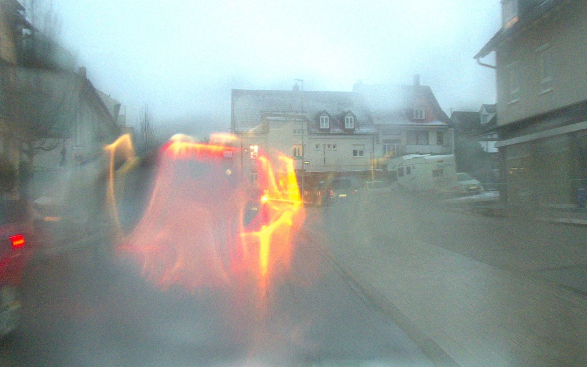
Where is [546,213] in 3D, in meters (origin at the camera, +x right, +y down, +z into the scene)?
(8.20, 0.92, 16.37)

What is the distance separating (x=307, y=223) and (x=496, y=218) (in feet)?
23.2

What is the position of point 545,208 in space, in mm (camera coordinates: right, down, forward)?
(8461, 783, 16975)

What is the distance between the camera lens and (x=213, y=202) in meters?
64.6

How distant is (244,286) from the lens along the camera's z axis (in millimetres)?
7896

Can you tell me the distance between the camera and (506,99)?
2200cm

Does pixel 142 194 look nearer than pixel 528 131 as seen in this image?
No

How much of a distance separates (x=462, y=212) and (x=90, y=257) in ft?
50.1

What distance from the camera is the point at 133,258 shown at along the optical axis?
11.2m

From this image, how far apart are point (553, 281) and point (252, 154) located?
49141 millimetres

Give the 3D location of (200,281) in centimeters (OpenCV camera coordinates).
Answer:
(-150, 152, 827)

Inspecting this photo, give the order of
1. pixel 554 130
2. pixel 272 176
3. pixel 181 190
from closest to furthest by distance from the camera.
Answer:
pixel 554 130 → pixel 272 176 → pixel 181 190

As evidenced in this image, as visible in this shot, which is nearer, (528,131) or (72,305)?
(72,305)

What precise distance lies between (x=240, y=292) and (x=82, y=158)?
25236 millimetres

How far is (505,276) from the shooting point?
25.8 feet

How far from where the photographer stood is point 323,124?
57.1 m

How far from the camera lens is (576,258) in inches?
360

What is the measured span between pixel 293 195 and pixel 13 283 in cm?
3371

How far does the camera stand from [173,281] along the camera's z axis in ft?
26.8

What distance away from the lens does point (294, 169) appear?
55913 millimetres

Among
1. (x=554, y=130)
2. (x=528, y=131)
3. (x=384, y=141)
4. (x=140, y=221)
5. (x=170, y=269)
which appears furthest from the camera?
(x=384, y=141)

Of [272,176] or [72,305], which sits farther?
[272,176]

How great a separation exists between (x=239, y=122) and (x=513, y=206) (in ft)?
131
